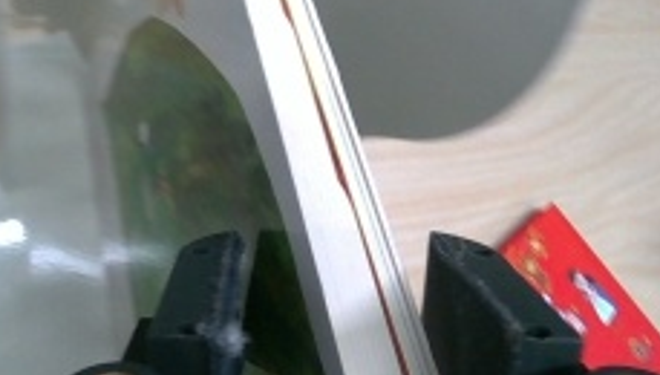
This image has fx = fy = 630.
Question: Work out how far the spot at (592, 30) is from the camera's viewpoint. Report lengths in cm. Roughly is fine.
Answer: approximately 47 centimeters

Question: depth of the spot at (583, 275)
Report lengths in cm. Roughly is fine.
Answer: approximately 31 centimeters

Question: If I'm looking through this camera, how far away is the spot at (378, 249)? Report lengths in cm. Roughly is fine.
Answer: approximately 9 centimeters

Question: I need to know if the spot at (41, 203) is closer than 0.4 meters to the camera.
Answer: yes

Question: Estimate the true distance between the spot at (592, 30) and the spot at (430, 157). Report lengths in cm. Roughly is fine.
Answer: approximately 23 centimeters

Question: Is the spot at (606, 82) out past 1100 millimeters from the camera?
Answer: no

